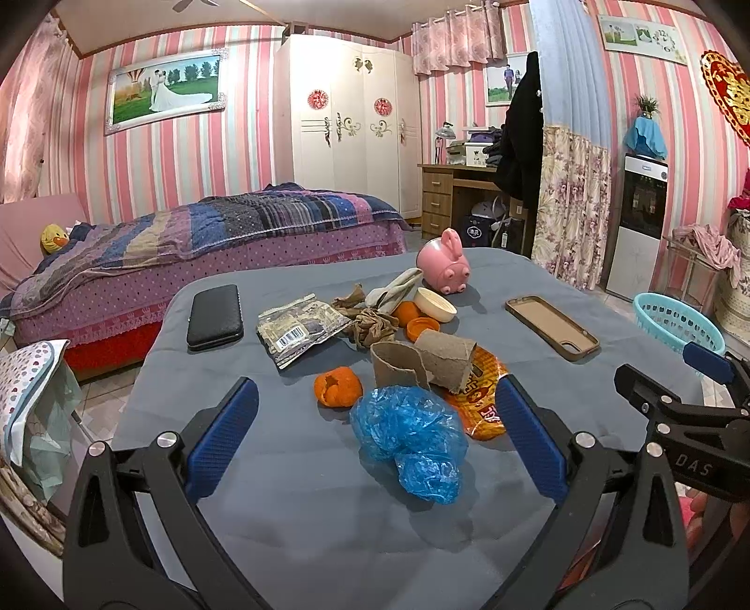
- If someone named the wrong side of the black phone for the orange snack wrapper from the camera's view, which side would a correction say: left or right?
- Right
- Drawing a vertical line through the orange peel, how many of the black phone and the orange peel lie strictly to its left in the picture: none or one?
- One
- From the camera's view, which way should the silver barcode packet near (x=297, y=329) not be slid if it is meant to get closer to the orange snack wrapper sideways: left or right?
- Left
